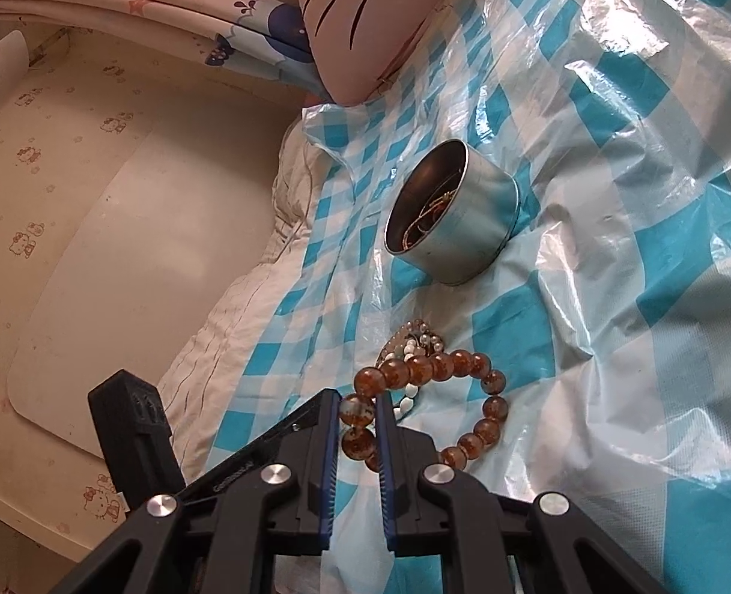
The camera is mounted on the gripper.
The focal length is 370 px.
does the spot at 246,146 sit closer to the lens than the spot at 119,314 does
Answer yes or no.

no

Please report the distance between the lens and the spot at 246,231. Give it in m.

1.035

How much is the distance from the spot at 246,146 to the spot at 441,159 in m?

1.082

